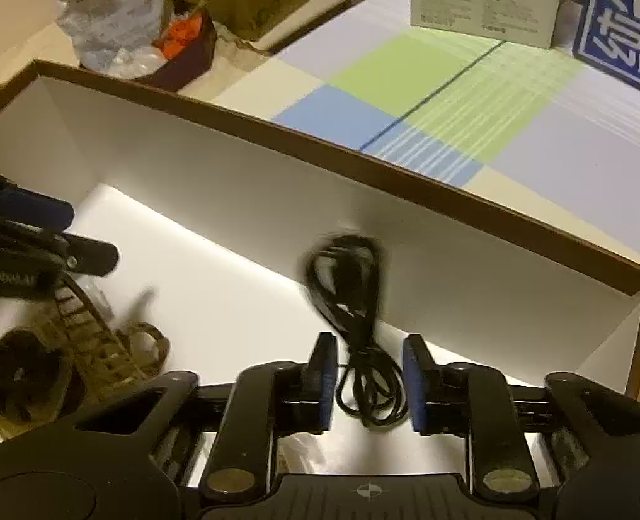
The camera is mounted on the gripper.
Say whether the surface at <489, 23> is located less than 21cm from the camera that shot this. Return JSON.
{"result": false}

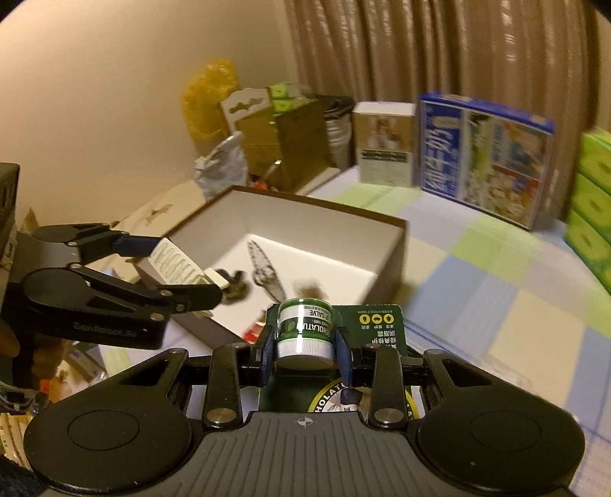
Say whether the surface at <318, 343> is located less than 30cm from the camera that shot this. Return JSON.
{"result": true}

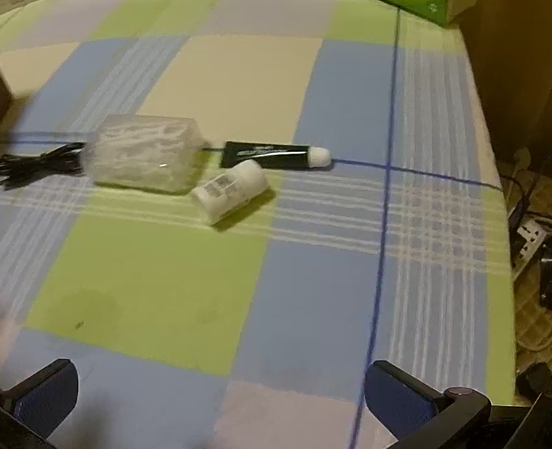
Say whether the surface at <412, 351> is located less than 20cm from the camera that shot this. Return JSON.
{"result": false}

